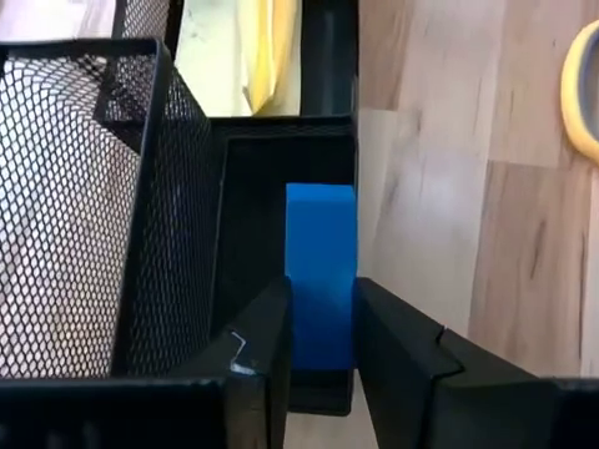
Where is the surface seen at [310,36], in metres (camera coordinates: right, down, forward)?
(0.005, -0.098, 0.211)

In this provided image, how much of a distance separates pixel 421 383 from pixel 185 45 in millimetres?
222

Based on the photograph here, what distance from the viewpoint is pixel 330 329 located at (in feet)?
0.313

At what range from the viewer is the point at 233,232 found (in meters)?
0.171

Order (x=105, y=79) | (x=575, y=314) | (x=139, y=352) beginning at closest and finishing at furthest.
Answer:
(x=139, y=352) < (x=105, y=79) < (x=575, y=314)

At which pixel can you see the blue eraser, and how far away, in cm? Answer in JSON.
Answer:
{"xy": [318, 251], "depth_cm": 9.7}

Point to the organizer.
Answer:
(80,212)

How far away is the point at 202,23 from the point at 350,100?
0.102 m

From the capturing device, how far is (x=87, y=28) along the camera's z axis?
0.242 metres

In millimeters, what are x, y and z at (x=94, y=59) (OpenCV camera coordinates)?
(-60, -48, 116)

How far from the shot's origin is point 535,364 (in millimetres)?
165

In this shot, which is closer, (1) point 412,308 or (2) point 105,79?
(1) point 412,308

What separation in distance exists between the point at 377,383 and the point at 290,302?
2.4 cm

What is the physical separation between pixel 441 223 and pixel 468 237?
0.013m

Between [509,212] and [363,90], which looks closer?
[509,212]

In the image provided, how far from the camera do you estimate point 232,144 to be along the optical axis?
0.559ft

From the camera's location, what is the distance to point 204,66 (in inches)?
8.69

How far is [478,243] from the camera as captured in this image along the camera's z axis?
180 mm

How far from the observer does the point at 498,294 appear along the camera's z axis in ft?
0.569
